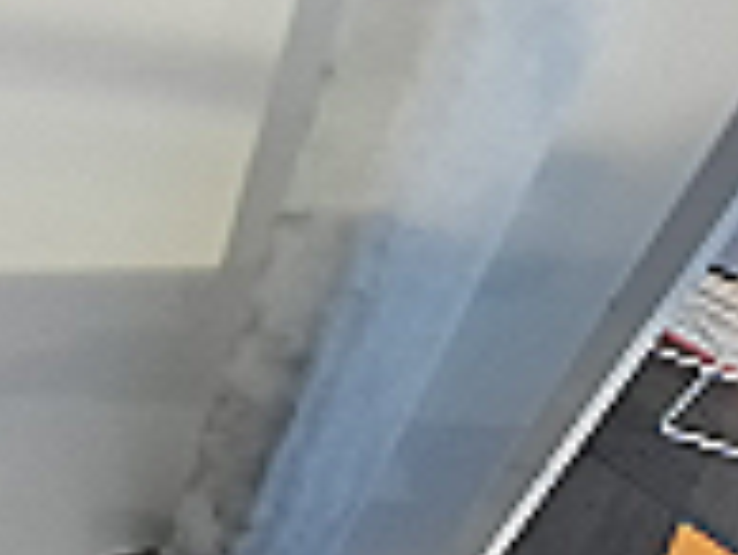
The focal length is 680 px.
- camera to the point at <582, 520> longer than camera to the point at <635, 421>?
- nope
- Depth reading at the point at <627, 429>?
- 2.09 meters
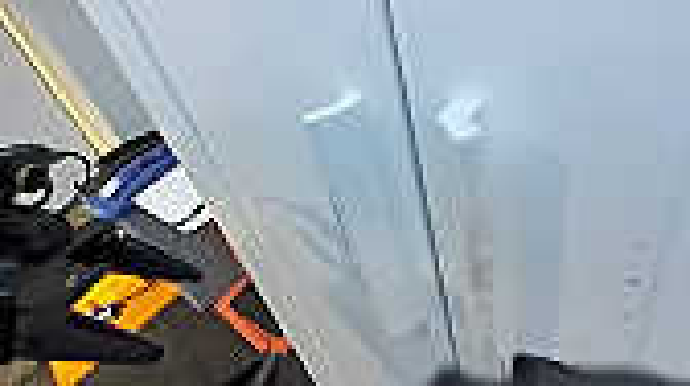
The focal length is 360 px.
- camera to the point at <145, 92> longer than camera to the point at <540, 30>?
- yep
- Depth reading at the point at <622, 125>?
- 0.13 meters
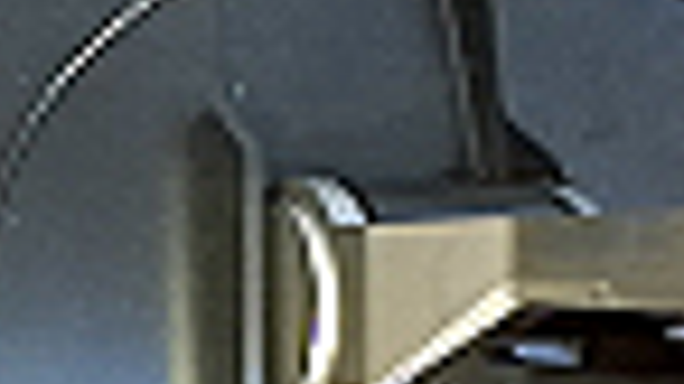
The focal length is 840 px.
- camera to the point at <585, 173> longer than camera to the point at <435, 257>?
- yep
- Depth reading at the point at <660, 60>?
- 0.65 meters
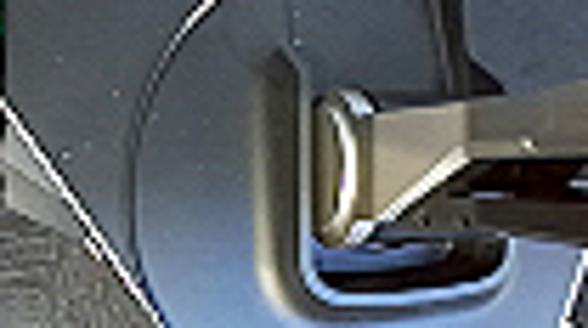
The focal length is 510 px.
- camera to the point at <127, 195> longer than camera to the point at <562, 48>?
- nope
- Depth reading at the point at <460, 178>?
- 0.30 meters
